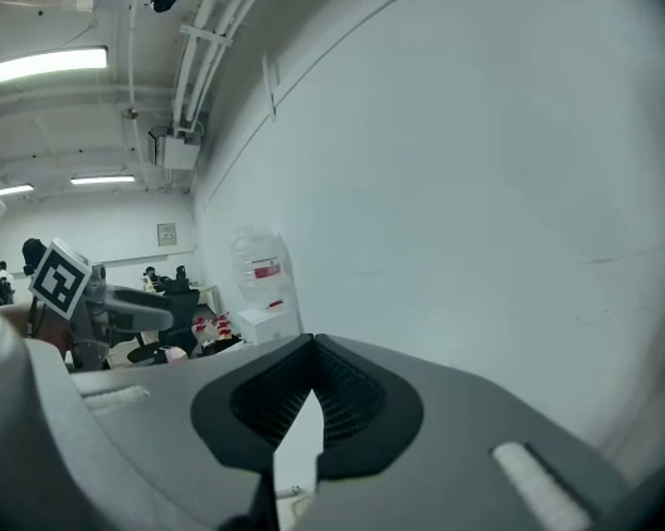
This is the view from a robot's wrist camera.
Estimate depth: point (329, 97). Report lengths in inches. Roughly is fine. About 26 inches
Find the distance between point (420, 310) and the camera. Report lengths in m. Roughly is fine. About 0.59 meters
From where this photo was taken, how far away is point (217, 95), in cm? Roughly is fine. About 165 centimeters
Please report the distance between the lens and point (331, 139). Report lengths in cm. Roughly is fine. About 70 centimeters
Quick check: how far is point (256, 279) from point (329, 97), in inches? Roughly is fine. About 38 inches
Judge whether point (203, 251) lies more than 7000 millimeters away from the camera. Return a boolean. False
